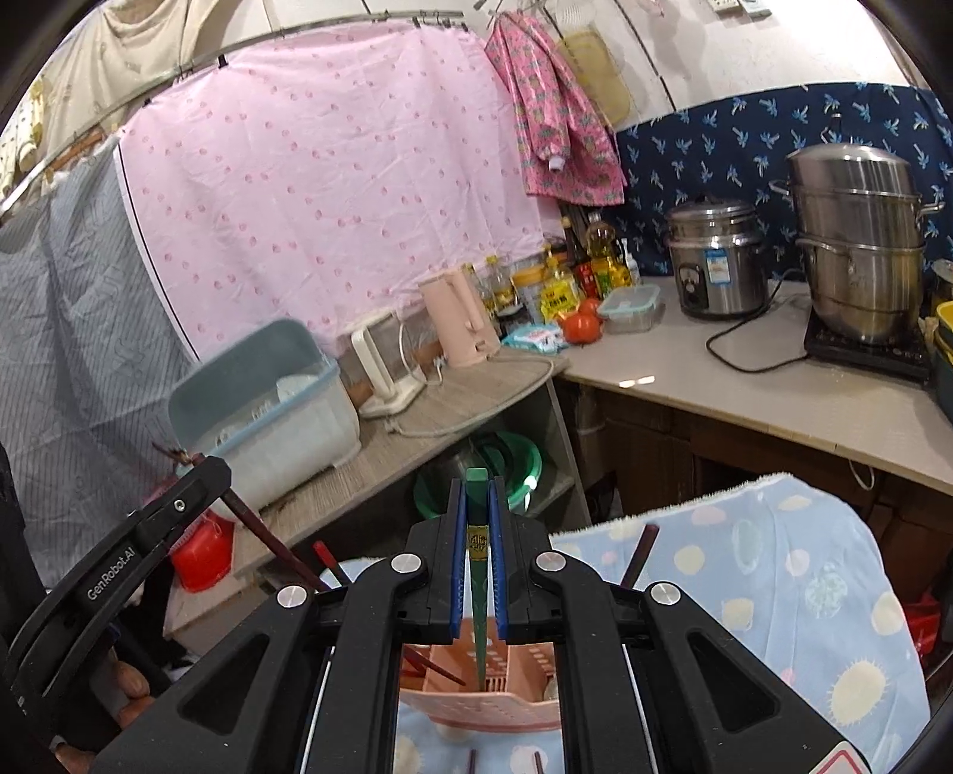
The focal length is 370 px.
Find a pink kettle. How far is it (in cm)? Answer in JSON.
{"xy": [454, 307], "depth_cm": 86.9}
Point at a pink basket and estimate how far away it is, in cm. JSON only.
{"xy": [511, 705], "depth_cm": 19.1}
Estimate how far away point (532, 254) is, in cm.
113.9
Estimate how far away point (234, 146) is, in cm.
59.8
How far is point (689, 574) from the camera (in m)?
0.30
